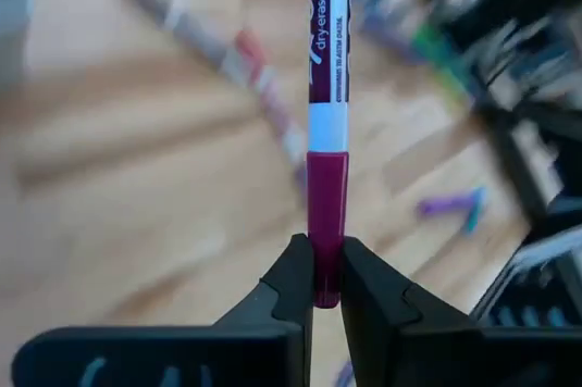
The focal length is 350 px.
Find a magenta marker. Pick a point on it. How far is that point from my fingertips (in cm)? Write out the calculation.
Where the fingertips would meet: at (330, 256), depth ≈ 11.0 cm
Magenta marker: at (324, 104), depth ≈ 9.1 cm
Ahead = object depth - fingertip depth = 9.1 - 11.0 = -1.9 cm
Right of the fingertips ≈ -0.3 cm
Down from the fingertips ≈ -4.2 cm
Straight-line distance = √(ahead² + right² + down²) = √((-1.9)² + (-0.3)² + (-4.2)²) = 4.6 cm
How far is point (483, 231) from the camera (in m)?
0.520
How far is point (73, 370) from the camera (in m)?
0.035
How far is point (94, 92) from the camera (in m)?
0.259
